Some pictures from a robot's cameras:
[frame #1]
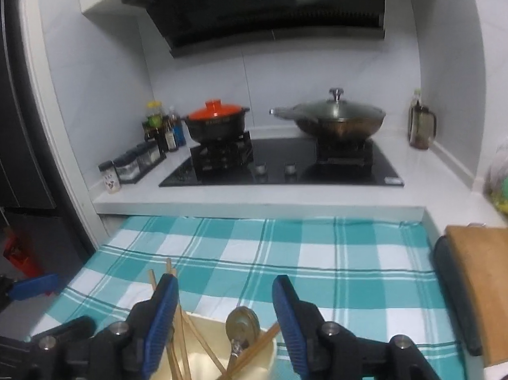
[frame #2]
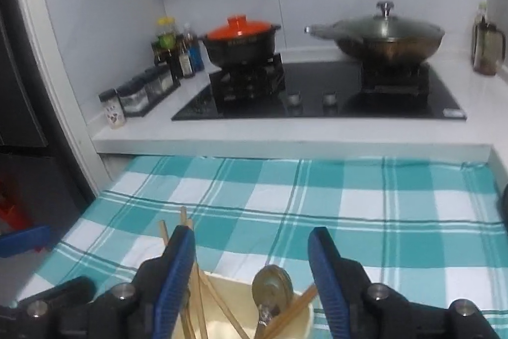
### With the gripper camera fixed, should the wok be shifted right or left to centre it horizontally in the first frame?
left

